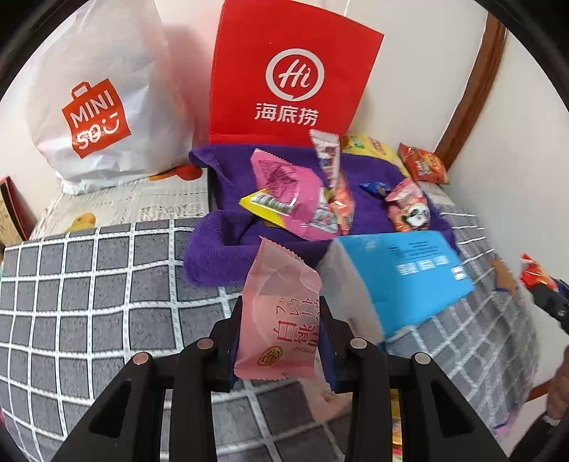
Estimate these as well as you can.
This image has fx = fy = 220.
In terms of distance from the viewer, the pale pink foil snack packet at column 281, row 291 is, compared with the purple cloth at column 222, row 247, closer.
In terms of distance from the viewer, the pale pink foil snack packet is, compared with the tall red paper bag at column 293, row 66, closer.
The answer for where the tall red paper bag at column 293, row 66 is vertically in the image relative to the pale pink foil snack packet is up.
